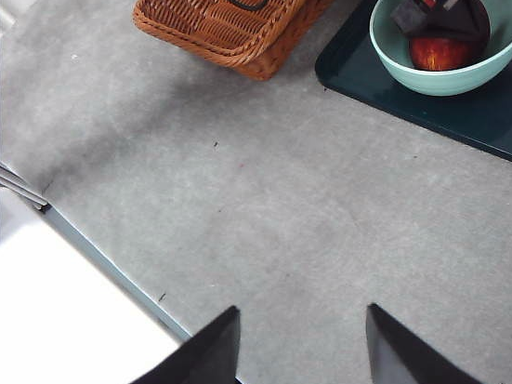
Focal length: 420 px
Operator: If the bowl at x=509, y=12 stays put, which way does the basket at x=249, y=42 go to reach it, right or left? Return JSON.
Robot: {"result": "right"}
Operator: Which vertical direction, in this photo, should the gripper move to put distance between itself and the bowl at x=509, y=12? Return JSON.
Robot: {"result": "down"}
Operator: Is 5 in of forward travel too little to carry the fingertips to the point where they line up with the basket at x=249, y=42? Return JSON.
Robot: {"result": true}
